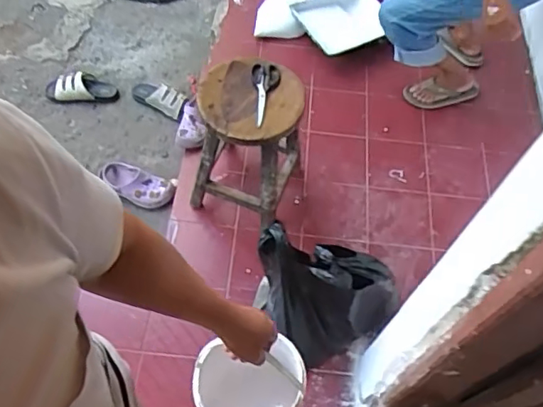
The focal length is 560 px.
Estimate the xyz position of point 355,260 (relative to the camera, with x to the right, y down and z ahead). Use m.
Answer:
(0.199, 0.135, 1.314)

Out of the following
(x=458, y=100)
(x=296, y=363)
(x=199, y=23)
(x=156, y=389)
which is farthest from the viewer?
(x=199, y=23)

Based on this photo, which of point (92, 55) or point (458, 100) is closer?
point (458, 100)

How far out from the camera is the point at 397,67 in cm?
217.3

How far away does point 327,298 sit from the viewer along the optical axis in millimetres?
1371

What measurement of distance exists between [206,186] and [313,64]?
81.5 cm

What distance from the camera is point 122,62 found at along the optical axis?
96.94 inches

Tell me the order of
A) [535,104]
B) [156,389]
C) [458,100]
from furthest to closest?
[535,104], [458,100], [156,389]

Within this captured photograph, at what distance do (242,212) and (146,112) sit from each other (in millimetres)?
712

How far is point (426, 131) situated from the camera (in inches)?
82.38

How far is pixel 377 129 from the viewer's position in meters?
2.09

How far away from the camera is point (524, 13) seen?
6.276ft

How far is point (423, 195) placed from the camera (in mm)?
1864

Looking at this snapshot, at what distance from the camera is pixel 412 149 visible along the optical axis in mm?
2039

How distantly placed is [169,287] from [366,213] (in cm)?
134.7

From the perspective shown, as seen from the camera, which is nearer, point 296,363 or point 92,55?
point 296,363

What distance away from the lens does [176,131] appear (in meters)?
2.08

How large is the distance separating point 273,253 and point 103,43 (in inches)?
63.42

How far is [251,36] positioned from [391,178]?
103.1cm

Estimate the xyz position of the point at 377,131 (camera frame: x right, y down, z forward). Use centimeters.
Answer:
(39.7, -26.7, 208.0)

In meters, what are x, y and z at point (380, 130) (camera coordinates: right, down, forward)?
(0.408, -0.273, 2.081)

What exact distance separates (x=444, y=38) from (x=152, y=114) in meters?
1.27

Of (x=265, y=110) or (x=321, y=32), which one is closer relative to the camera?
(x=265, y=110)
